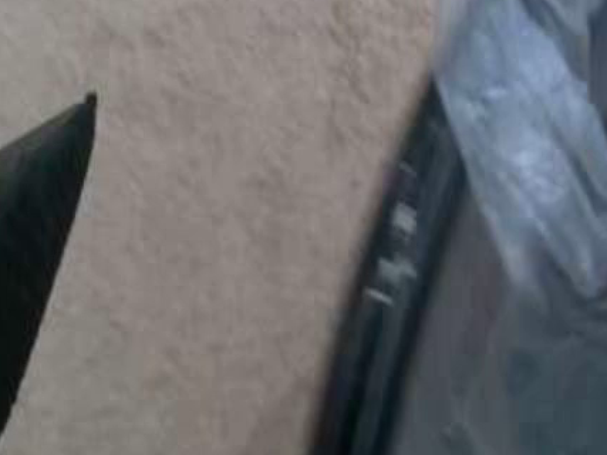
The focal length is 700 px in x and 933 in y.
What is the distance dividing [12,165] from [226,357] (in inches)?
8.30

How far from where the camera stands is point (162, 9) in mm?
333

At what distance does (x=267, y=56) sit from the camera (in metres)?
0.33

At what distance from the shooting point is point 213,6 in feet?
1.10

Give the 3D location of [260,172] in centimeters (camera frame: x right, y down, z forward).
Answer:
(-2.0, -2.0, 32.3)

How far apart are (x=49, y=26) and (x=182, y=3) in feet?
0.21

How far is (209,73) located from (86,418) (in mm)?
129

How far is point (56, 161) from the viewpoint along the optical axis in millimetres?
119

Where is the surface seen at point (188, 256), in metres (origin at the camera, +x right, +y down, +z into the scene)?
(-0.052, 0.009, 0.319)

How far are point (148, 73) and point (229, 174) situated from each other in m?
0.05

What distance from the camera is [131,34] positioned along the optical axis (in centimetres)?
33.1

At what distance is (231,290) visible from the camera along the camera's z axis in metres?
0.32

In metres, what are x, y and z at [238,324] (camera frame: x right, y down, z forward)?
(-0.029, 0.032, 0.316)

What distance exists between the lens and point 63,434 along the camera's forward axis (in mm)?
311

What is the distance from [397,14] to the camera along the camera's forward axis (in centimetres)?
33.9

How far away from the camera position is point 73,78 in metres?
0.33
